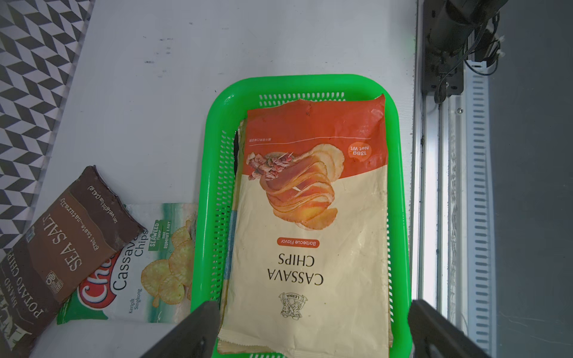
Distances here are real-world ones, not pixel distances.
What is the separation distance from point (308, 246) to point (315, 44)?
1.224 ft

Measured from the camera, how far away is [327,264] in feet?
0.845

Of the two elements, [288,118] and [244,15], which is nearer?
[288,118]

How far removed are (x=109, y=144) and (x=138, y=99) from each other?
0.101 meters

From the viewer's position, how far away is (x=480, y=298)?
0.320m

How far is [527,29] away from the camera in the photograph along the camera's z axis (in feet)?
1.251

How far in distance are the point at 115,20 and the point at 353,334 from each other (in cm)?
72.9

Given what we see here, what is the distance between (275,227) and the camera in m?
0.271

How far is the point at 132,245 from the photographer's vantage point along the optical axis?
35.4 centimetres

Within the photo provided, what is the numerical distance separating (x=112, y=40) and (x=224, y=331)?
0.600m

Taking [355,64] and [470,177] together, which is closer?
[470,177]

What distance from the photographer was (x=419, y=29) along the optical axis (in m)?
0.393

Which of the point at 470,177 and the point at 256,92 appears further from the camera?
the point at 470,177

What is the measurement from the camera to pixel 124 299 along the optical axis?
0.339 meters

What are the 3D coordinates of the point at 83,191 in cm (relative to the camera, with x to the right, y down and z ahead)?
(-39.3, 0.0, 35.7)

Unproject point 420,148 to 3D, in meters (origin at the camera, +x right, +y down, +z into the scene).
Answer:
(0.209, -0.074, 0.362)

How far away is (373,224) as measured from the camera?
0.852 feet

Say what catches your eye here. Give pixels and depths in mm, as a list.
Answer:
- green-white bag (140, 263): 348 mm
- orange-cream cassava chips bag (313, 217): 269 mm
